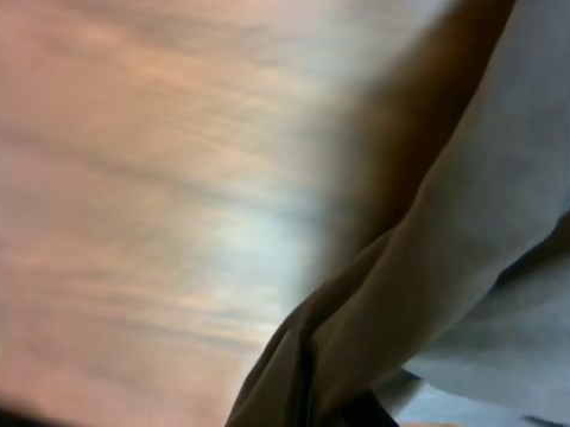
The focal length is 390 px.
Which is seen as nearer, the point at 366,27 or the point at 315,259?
the point at 366,27

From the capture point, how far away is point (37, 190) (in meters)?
0.26

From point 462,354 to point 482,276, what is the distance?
59 mm

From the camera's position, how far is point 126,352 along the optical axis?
0.32 metres

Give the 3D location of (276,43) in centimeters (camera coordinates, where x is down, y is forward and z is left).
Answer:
(-8.2, 18.6, 0.4)

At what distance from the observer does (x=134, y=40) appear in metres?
0.20

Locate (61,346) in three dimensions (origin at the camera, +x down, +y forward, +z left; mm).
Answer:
(110, 329, 184)

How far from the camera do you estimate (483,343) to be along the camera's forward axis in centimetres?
22.3

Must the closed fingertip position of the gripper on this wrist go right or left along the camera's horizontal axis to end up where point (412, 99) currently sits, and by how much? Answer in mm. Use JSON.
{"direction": "right", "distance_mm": 56}

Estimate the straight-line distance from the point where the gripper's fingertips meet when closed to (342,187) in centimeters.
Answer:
12.9

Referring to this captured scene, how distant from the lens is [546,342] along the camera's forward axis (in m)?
0.22

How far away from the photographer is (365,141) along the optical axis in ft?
0.65

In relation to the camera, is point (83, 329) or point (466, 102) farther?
point (83, 329)

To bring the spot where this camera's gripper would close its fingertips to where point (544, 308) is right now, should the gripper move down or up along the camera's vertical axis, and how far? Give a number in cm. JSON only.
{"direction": "down", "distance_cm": 2.1}

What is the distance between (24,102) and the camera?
0.23m

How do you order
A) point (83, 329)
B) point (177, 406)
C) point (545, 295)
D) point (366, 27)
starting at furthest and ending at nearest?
point (177, 406) → point (83, 329) → point (545, 295) → point (366, 27)

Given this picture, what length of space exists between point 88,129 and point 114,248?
81 millimetres

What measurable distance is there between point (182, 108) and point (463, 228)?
0.530 feet

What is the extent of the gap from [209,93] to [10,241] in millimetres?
194

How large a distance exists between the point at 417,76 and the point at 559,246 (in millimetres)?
121

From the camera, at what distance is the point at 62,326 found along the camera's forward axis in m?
0.32

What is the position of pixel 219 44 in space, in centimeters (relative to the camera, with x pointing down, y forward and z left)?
(-8.4, 19.2, 3.2)

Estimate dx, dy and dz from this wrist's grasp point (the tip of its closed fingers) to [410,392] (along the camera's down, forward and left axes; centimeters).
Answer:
(8.5, 15.7, -7.7)

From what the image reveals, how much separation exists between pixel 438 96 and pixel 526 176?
59mm

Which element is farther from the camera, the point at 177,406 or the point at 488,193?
the point at 177,406

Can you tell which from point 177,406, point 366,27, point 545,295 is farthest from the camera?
point 177,406

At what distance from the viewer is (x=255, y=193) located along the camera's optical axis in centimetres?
22.5
